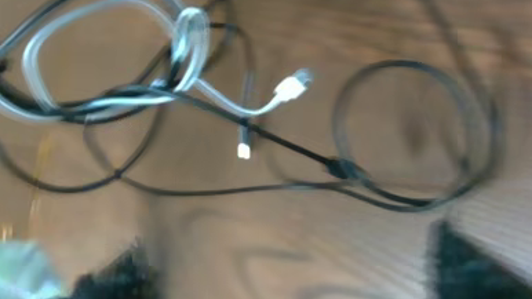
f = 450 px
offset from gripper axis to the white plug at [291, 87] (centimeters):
1.2 right and 8.7 down
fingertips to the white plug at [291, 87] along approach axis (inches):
13.3
